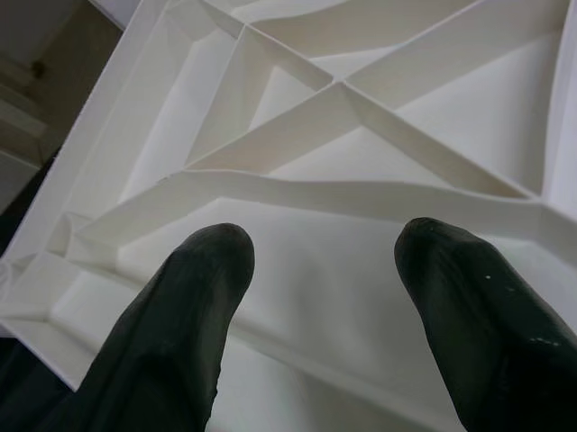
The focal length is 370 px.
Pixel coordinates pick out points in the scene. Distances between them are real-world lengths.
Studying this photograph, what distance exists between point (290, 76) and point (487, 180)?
138 mm

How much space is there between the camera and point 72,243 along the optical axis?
0.712 feet

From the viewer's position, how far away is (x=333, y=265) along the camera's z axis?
148mm

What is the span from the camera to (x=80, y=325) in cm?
20.5

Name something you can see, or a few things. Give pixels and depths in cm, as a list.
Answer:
- ribs (343, 100): 16.9 cm

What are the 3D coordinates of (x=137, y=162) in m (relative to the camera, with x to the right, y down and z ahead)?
(-0.116, -0.038, 0.269)

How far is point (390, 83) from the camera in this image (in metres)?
0.166

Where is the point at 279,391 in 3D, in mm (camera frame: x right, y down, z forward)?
(-6, 64, 131)

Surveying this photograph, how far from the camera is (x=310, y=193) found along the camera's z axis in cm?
16.3

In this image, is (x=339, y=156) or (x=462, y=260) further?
(x=339, y=156)

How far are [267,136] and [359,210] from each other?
0.208ft

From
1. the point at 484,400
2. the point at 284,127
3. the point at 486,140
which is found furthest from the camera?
the point at 284,127

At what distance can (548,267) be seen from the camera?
111mm

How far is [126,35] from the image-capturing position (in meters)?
0.276

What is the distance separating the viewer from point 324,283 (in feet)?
0.478

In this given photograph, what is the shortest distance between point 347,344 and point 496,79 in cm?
12.0

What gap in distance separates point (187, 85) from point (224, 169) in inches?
4.97

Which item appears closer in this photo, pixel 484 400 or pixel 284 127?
pixel 484 400
